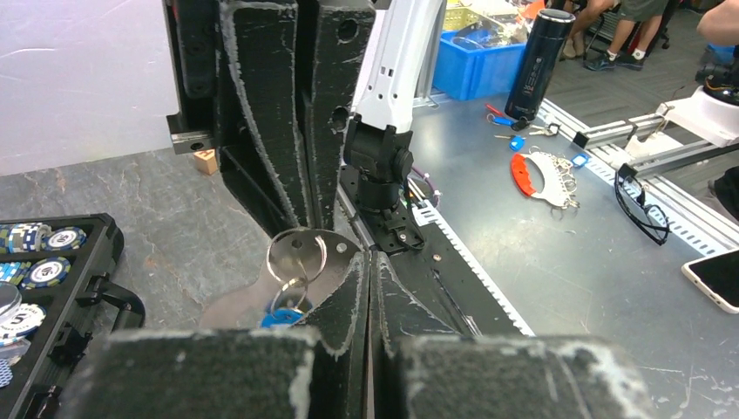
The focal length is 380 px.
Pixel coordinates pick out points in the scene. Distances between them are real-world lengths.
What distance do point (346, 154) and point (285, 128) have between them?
36.5 centimetres

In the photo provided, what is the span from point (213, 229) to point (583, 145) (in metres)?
0.703

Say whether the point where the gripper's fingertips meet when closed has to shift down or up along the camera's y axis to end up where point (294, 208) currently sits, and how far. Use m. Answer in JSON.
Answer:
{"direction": "up", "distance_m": 0.020}

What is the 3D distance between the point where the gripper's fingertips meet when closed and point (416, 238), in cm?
39.0

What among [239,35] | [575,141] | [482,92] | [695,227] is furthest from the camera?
[482,92]

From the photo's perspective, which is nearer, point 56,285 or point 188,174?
point 56,285

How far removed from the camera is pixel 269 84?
0.125 metres

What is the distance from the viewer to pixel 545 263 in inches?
20.80

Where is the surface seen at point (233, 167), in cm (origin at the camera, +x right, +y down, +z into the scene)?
(-6.6, -2.0, 17.5)

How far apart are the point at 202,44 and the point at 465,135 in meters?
0.679

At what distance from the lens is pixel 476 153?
2.338 ft

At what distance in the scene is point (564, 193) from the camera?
639 mm

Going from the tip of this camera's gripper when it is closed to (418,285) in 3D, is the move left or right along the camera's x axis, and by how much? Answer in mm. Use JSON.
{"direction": "right", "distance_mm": 57}

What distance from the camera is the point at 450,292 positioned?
0.478 metres

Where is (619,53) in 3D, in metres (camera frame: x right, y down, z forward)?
(2.259, -1.454, 3.460)

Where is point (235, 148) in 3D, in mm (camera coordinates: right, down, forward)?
(-62, -27, 166)

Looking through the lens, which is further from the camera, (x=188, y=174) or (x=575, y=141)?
(x=575, y=141)

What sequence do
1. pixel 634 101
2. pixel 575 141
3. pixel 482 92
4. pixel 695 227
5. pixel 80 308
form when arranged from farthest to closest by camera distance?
pixel 634 101 > pixel 482 92 > pixel 575 141 > pixel 695 227 > pixel 80 308

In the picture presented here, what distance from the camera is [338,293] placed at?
0.328 ft

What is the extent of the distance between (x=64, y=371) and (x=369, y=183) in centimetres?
38.2

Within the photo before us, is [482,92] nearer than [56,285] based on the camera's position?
No

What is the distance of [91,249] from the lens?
1.366 ft

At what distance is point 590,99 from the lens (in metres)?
2.812

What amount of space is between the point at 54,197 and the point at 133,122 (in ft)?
0.571

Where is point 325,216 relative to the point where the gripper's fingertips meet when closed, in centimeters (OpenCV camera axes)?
(-1.9, -1.6, 0.7)

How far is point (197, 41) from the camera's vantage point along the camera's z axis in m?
0.124

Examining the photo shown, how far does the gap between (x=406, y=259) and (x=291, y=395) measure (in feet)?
1.595
